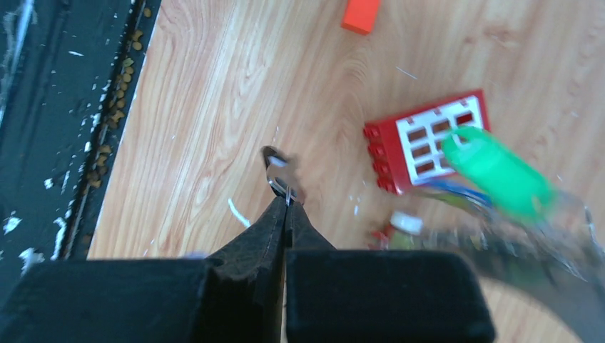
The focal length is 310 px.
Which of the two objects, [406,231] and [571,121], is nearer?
[406,231]

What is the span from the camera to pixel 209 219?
0.268 metres

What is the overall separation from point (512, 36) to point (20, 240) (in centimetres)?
46.8

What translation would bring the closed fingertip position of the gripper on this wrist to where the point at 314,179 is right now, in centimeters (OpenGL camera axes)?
(1.9, 1.0, -12.7)

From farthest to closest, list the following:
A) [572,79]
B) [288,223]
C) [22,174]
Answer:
[572,79], [22,174], [288,223]

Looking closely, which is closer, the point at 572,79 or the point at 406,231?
the point at 406,231

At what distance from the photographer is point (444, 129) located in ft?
0.829

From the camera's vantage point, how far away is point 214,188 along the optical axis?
0.868 feet

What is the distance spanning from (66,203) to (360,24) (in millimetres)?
283

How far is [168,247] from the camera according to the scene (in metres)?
0.266

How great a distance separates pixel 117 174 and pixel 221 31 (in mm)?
145

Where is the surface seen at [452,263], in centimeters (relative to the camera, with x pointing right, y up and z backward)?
(1.7, -1.0, -3.3)

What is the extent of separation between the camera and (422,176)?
0.256 m

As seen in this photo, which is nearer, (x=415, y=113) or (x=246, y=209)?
(x=415, y=113)

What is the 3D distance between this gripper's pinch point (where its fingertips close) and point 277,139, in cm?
12.6

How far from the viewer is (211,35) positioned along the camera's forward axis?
0.247 metres

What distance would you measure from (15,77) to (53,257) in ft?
0.477

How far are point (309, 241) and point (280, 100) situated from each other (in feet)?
0.619

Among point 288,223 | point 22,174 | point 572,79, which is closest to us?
point 288,223

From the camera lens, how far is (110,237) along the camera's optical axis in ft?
0.847

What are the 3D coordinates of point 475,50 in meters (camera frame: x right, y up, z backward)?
(0.164, 0.111, -0.282)

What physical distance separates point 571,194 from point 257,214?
328 mm

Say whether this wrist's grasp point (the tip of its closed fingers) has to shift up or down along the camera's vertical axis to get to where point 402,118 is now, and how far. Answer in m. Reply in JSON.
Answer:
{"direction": "up", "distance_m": 0.059}

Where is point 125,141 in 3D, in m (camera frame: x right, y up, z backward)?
(-0.142, 0.023, -0.248)

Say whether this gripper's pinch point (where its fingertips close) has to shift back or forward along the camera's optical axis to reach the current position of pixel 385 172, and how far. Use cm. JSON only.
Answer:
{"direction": "forward", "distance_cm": 11.0}

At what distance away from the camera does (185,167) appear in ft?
0.849

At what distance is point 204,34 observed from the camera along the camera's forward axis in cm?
24.6
